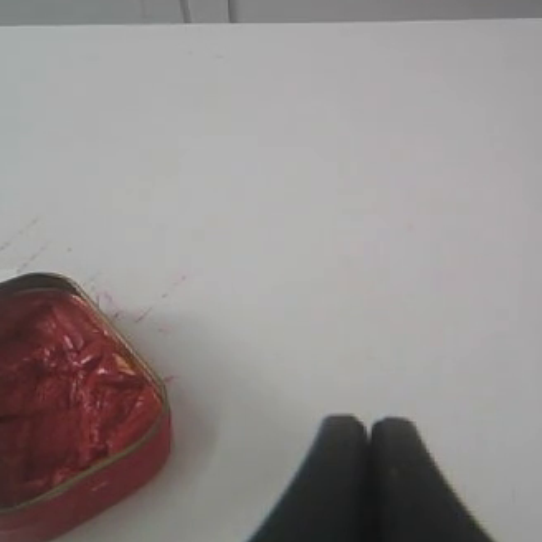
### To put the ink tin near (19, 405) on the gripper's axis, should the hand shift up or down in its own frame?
down

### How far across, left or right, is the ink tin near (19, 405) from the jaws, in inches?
5.1 inches to the left

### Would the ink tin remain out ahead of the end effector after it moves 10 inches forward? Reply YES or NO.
NO

